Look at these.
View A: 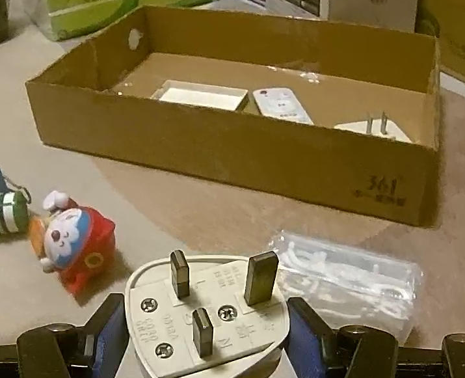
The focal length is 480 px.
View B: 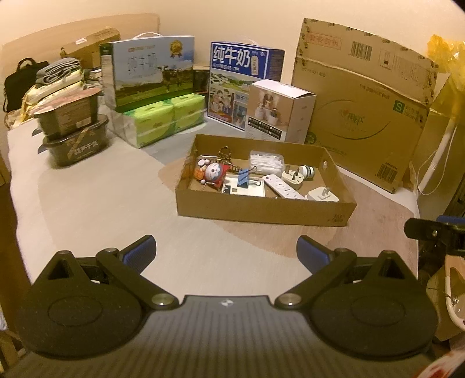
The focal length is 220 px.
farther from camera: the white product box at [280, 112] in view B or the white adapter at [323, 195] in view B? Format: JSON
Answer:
{"estimate": "white product box"}
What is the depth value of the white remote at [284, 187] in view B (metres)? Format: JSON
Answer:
{"estimate_m": 0.455}
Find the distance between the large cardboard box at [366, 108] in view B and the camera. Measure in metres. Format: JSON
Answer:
{"estimate_m": 0.451}
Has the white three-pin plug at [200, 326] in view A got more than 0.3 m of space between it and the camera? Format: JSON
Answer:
{"estimate": false}
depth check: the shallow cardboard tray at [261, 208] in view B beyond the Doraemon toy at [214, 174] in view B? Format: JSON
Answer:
{"estimate": false}
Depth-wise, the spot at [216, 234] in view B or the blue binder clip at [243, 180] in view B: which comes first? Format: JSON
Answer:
{"estimate": "spot at [216, 234] in view B"}
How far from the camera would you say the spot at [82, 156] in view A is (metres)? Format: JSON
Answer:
{"estimate_m": 0.414}
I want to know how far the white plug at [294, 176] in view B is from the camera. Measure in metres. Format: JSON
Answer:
{"estimate_m": 0.470}
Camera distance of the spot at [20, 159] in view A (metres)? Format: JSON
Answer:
{"estimate_m": 0.415}
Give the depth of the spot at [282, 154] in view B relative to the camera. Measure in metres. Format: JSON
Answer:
{"estimate_m": 0.539}
